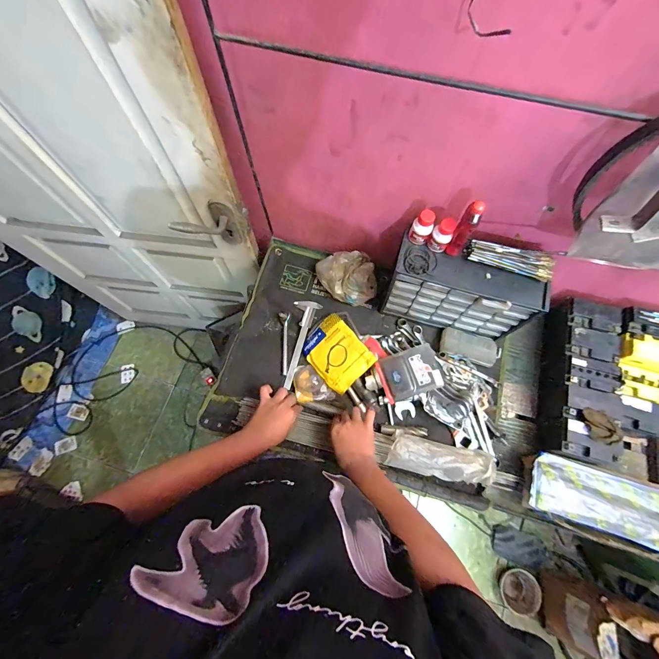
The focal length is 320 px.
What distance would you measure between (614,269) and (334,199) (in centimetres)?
63.0

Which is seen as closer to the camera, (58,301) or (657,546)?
(657,546)

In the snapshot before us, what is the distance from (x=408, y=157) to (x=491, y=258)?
243 millimetres

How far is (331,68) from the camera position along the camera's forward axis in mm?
477

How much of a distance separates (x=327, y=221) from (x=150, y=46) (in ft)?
1.54

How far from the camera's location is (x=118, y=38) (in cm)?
41.4

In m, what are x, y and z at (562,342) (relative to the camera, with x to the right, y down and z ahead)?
(0.526, 0.030, 0.735)

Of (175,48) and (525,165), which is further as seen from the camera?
(525,165)

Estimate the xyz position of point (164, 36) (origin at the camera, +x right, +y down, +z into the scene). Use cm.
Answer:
(-20.9, -37.0, 41.0)

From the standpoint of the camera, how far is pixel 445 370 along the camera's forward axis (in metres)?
0.76

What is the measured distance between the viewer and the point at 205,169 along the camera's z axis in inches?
24.33

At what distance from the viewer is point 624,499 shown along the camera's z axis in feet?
2.07

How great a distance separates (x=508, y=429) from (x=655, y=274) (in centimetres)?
44.4

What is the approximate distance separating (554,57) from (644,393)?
681 millimetres

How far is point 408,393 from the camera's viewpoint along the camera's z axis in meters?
0.73

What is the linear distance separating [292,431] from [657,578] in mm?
1270

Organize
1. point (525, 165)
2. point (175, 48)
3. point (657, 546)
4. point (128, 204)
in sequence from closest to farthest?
1. point (175, 48)
2. point (525, 165)
3. point (657, 546)
4. point (128, 204)

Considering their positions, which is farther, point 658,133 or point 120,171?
point 120,171

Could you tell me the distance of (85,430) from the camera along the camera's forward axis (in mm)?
1419

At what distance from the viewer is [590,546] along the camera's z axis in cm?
121.6

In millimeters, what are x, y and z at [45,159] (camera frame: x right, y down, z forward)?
(-570, -341, 652)

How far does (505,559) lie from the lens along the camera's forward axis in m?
1.27

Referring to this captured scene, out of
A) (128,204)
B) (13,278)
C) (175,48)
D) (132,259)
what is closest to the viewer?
(175,48)
